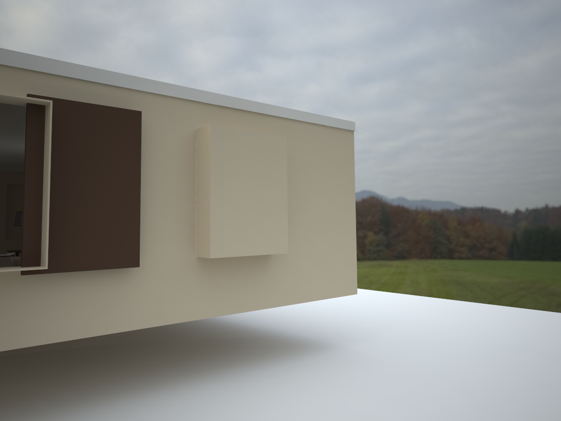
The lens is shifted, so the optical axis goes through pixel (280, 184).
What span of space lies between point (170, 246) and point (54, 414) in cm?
180

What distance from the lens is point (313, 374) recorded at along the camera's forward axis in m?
5.48

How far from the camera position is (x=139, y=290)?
15.2 feet

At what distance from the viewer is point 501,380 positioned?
17.2 ft

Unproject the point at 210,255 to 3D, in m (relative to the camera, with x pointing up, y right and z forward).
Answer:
(-0.71, -0.71, 4.86)

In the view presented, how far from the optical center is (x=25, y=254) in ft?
12.8

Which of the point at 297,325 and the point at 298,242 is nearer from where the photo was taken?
the point at 298,242

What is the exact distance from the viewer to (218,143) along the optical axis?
501 cm

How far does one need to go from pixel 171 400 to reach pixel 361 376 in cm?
208

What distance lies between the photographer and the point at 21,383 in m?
5.25

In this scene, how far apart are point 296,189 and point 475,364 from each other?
9.85 ft

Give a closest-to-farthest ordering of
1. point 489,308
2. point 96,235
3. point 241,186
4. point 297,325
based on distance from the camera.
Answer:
1. point 96,235
2. point 241,186
3. point 297,325
4. point 489,308

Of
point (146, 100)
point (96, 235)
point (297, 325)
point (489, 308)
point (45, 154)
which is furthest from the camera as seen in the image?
point (489, 308)

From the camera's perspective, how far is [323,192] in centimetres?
641

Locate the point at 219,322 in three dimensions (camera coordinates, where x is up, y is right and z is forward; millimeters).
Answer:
(-2403, -1058, 8478)

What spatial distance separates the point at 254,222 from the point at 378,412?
2194 millimetres

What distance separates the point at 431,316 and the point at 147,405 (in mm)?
5857

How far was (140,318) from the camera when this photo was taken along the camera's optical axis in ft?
15.2

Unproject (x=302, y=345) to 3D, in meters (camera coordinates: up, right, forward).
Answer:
(-2.26, 0.31, 6.82)

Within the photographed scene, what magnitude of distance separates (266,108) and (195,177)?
1.32m

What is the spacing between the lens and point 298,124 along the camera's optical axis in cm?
618

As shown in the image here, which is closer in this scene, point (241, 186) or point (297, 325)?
point (241, 186)

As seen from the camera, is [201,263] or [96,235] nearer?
[96,235]
